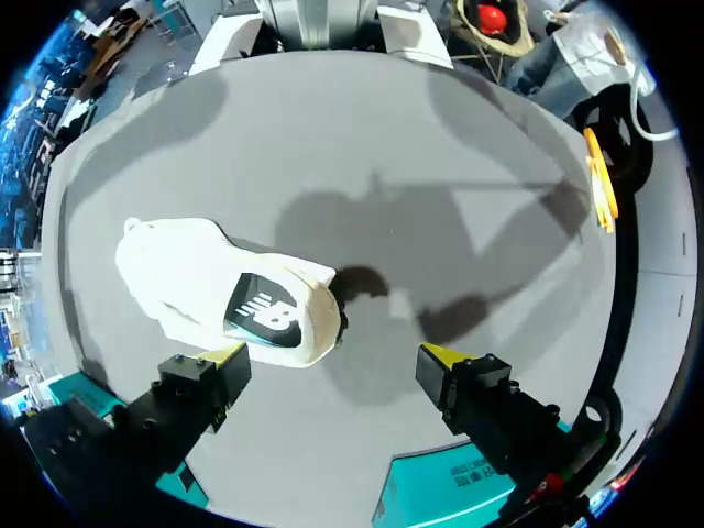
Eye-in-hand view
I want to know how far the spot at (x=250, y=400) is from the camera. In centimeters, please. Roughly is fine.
25
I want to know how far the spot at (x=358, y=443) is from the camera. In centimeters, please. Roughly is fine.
26
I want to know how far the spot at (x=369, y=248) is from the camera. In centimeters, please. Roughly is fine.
25
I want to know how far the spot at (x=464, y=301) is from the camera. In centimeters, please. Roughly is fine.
26
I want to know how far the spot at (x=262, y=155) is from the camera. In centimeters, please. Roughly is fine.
24
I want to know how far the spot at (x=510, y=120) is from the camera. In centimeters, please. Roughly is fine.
25
